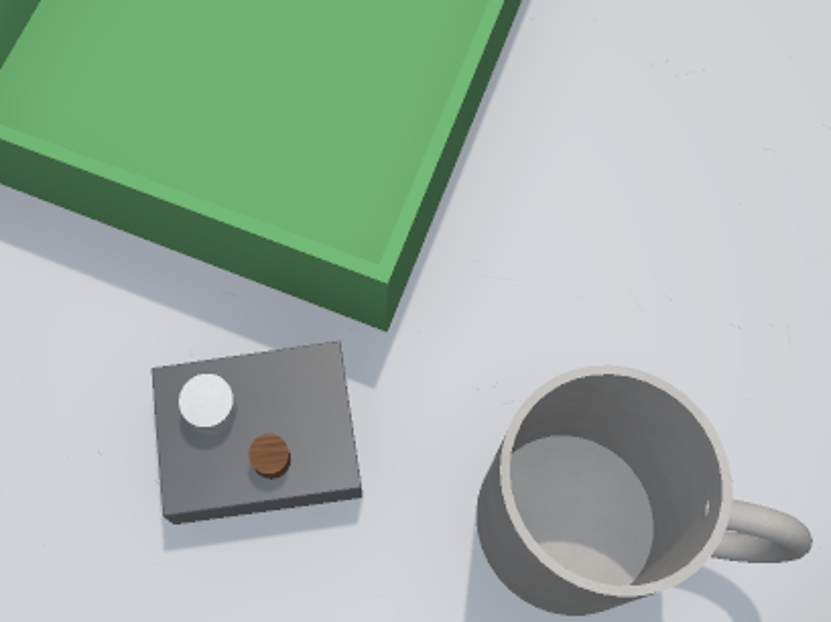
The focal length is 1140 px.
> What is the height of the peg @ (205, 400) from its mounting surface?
Around 1.5 centimetres.
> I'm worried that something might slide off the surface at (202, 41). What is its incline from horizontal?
Around 0°.
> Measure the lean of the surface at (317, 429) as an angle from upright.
Around 90°.
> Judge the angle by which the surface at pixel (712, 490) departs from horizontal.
Around 89°.
